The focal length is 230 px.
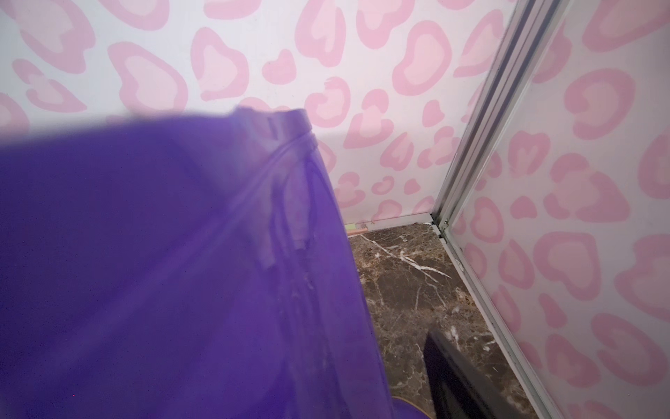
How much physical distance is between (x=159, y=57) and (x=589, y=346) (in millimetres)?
540

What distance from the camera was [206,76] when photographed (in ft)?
0.82

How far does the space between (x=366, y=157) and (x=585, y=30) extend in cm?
24.8

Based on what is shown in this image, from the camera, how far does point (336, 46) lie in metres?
0.25

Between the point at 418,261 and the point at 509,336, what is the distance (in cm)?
16.6

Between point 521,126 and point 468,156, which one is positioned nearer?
point 521,126

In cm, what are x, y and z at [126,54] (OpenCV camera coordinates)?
(-20.0, -14.1, 22.7)

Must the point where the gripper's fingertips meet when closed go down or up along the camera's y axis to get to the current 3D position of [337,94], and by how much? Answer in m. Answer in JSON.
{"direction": "up", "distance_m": 0.182}

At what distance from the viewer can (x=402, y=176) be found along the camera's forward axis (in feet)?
1.29

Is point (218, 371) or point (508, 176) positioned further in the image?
point (508, 176)

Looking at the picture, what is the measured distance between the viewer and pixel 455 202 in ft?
1.37

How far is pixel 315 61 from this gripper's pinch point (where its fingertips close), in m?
0.26

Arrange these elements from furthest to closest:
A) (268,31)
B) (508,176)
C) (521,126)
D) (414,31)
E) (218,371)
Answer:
(508,176) > (521,126) > (414,31) > (268,31) > (218,371)

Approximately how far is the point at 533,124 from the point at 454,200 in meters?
0.16

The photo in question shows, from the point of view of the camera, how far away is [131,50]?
22.6cm

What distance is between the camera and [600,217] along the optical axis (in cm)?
23.5

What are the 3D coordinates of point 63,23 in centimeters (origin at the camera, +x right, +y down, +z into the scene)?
(-23.6, -15.3, 20.6)

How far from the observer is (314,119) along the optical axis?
302 mm

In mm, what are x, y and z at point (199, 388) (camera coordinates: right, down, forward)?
(-37, 46, 65)

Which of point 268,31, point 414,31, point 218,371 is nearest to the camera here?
point 218,371

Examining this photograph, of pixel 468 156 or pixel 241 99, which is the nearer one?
pixel 241 99

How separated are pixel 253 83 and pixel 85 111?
182 millimetres

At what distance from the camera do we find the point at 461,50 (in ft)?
0.91

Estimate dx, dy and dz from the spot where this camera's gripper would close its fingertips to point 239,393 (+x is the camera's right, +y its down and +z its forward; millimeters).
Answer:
(-75, 86, 92)

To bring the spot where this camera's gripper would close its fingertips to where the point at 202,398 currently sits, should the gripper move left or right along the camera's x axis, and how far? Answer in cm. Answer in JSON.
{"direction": "left", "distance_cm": 3.6}

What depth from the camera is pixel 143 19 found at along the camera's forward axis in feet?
0.70

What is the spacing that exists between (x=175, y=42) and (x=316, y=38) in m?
0.14
